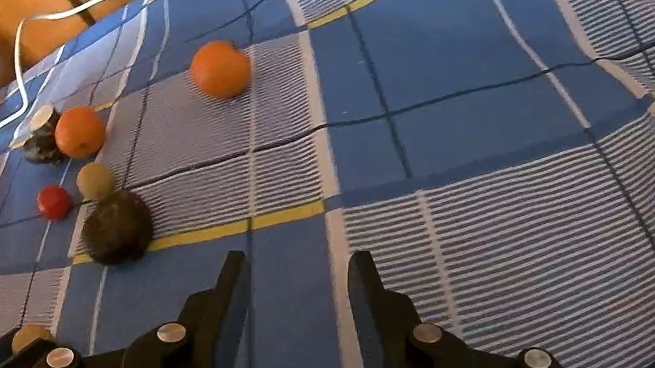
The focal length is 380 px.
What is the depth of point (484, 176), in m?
0.15
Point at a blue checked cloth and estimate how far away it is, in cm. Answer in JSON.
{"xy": [528, 96], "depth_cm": 16.6}
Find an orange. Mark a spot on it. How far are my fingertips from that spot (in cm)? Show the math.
Where the fingertips would meet: pixel (301, 264), depth ≈ 12.9 cm
Orange: pixel (219, 69), depth ≈ 22.4 cm
Ahead = object depth - fingertip depth = 22.4 - 12.9 = 9.5 cm
Right of the fingertips ≈ -4.9 cm
Down from the fingertips ≈ -9.3 cm
Total distance = √(ahead² + right² + down²) = √(9.5² + (-4.9)² + (-9.3)²) = 14.2 cm
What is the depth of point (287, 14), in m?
0.28
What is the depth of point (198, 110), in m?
0.25
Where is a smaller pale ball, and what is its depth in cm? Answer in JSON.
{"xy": [93, 179], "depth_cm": 21.8}
